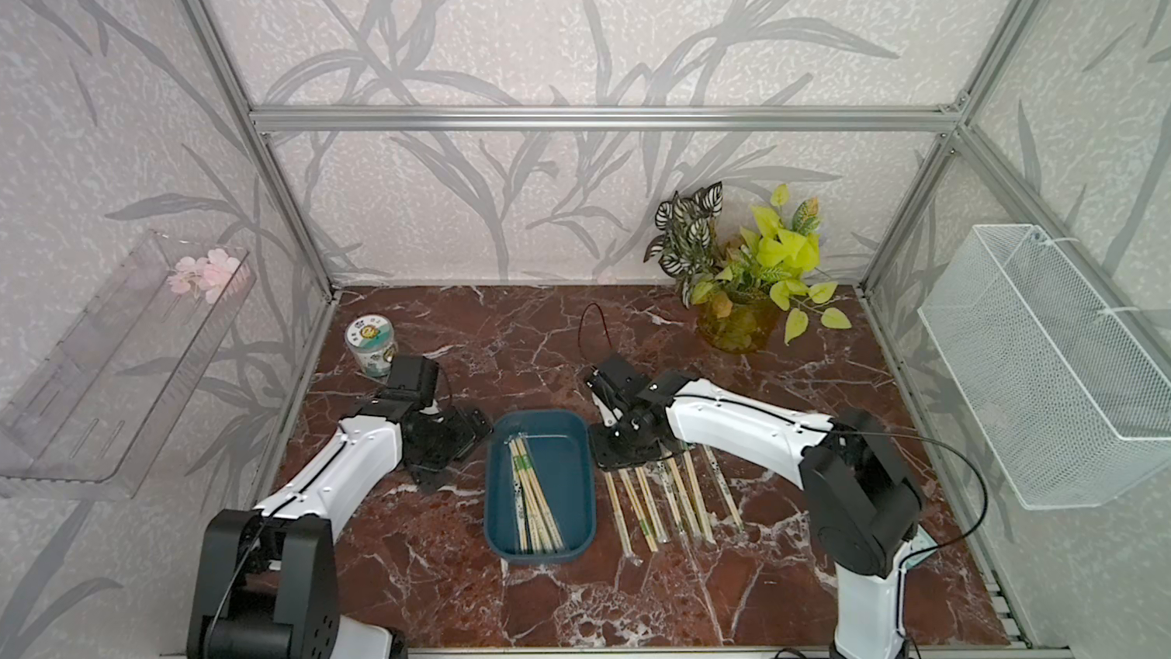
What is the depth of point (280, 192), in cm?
104.4
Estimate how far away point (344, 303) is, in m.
1.208
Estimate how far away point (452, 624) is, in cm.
80.5
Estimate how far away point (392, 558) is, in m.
0.866
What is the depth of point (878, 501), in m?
0.519
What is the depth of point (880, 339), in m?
1.165
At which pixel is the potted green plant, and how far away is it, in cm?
(735, 286), 98.0 cm
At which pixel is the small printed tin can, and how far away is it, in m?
(369, 338), 1.032 m
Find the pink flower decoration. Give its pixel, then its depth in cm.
(216, 273), 77.2 cm
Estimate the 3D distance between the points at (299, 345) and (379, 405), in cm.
63.2
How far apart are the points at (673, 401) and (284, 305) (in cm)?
83.6
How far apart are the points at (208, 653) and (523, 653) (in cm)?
47.3
